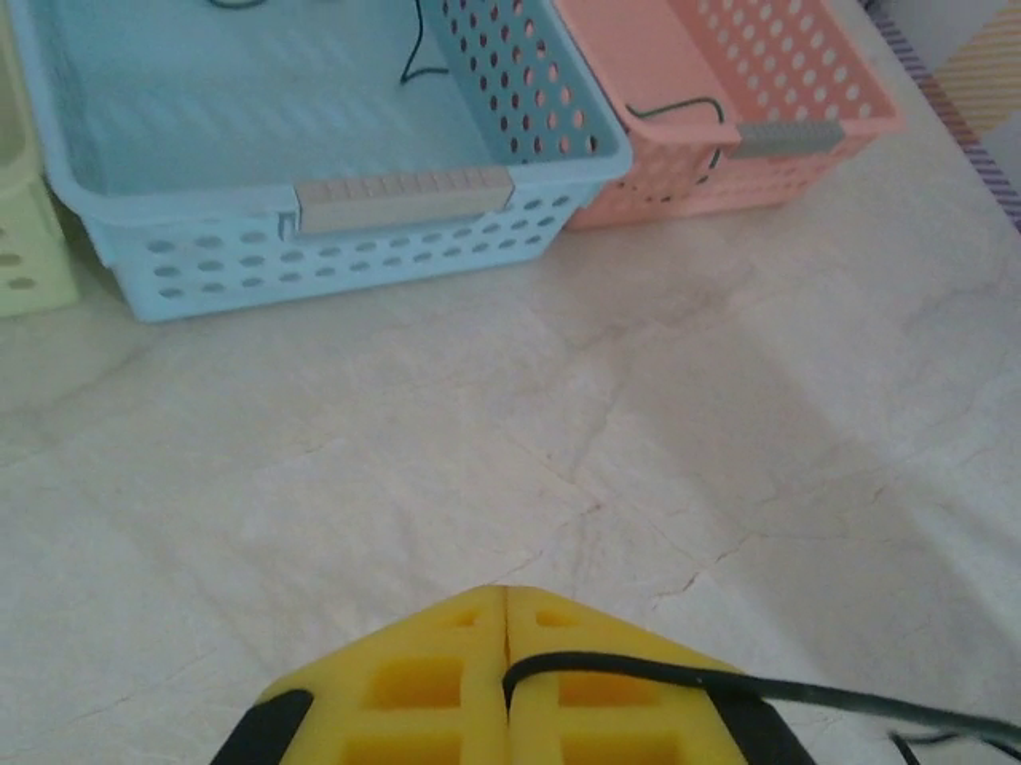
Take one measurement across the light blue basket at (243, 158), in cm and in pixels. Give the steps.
Real size ~ 20.2 cm
Edges: (47, 160), (629, 160)
Size in the image = 629 - 47 = 582 px
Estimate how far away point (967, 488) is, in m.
0.366
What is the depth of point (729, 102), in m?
0.448
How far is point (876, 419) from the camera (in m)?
0.365
